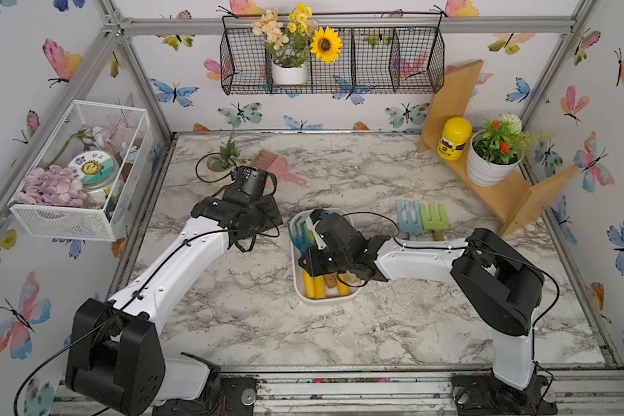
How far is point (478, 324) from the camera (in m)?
0.851
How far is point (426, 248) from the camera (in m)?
0.593
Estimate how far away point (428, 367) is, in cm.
81.1
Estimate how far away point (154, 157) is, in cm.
122.0
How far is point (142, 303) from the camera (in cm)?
44.1
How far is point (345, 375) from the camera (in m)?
0.786
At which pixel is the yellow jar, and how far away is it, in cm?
(457, 130), 99.5 cm
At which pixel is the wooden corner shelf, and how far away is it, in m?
(510, 204), 0.956 m
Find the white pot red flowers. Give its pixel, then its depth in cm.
(495, 148), 88.5 cm
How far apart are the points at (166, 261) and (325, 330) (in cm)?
47.6
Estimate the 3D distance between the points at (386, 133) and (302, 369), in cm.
77.4
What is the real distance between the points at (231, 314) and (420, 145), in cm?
73.0
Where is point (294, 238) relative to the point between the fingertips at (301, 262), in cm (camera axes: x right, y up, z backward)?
-1.8, 5.7, -1.5
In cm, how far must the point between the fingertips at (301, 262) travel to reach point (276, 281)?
8.3
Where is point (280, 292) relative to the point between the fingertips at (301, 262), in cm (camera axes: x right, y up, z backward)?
-5.1, -7.1, 0.6
